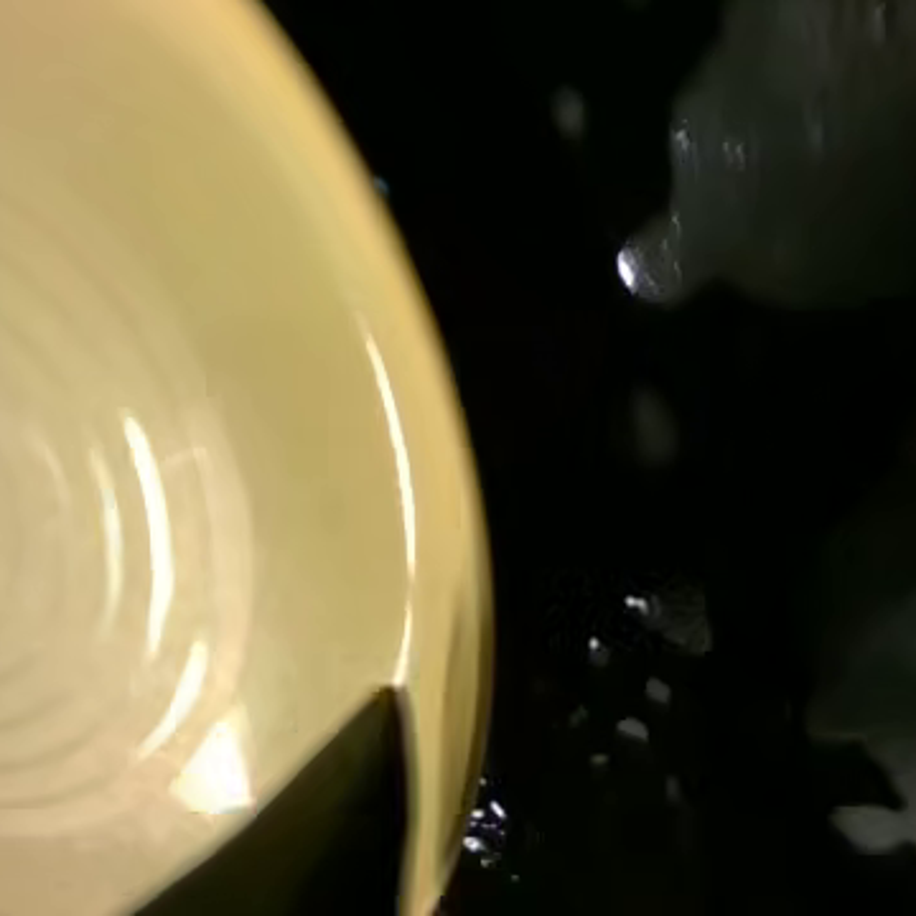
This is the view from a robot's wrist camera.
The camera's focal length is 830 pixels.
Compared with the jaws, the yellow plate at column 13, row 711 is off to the left.
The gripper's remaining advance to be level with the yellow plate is 2.4 centimetres.
